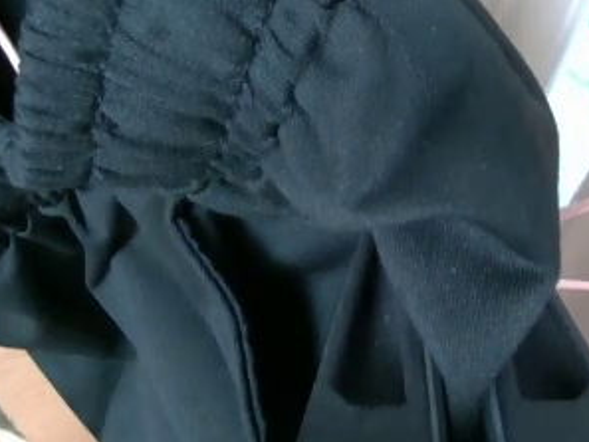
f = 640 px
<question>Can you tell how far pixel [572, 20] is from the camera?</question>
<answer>~56.9 centimetres.</answer>
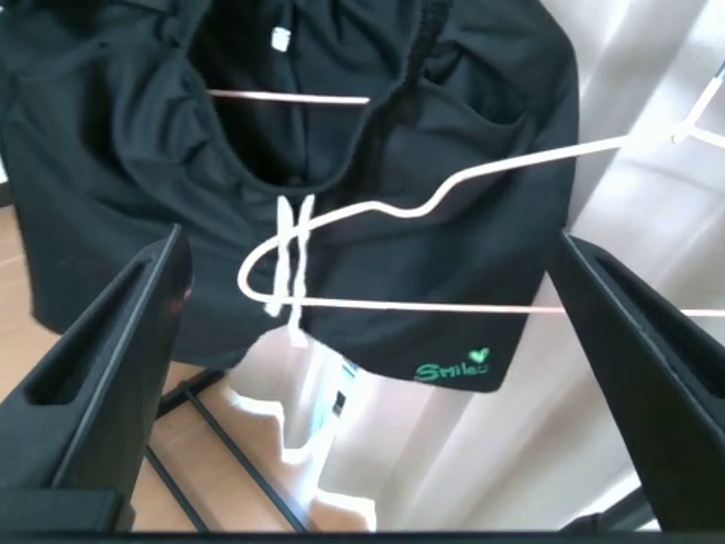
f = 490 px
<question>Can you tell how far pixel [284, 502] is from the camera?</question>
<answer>~116.3 centimetres.</answer>
